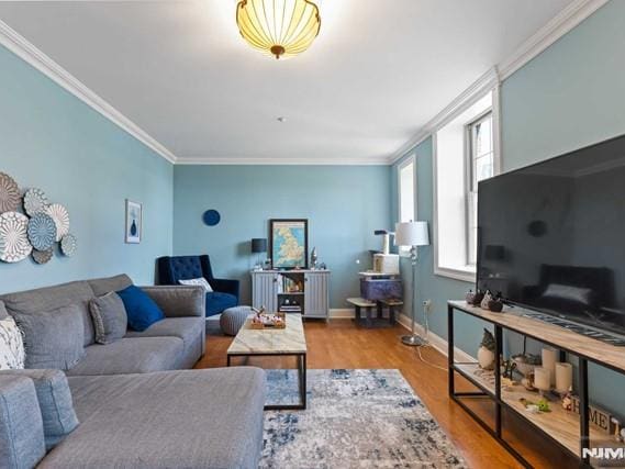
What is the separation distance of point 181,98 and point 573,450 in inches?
139

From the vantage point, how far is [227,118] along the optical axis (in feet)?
11.6

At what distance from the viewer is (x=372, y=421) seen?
2216mm

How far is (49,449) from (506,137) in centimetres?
323

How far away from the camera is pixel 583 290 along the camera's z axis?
1.65 meters

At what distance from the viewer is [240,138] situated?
4.27 meters

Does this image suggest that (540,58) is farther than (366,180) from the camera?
No

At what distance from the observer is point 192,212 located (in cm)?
520

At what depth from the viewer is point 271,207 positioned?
530 cm

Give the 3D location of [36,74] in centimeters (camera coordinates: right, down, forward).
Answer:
(-200, -116, 233)

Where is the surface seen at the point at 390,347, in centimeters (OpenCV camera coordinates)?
(86, 127, 379)

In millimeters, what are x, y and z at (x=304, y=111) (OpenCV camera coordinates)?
(-84, -1254, 3416)

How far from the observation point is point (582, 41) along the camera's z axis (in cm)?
196

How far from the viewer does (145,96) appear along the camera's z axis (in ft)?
9.68

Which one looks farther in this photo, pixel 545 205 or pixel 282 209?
pixel 282 209

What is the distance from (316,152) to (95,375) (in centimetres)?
392

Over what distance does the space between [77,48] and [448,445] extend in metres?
3.46

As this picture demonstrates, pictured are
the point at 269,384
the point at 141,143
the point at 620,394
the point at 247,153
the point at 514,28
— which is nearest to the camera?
the point at 620,394

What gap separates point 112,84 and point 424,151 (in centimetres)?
336

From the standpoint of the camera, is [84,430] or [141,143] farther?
[141,143]

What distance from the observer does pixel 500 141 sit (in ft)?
8.84

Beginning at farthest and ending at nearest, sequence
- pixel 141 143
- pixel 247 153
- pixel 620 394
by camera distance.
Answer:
pixel 247 153
pixel 141 143
pixel 620 394

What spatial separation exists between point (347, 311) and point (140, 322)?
327 centimetres
